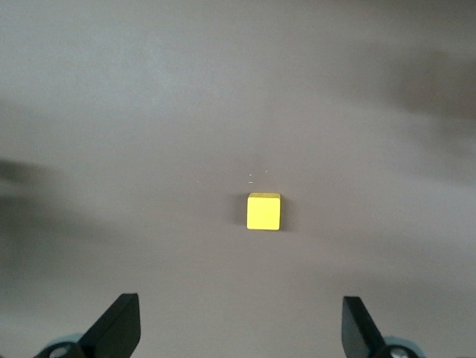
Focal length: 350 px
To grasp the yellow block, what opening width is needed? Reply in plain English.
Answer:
53 mm, roughly.
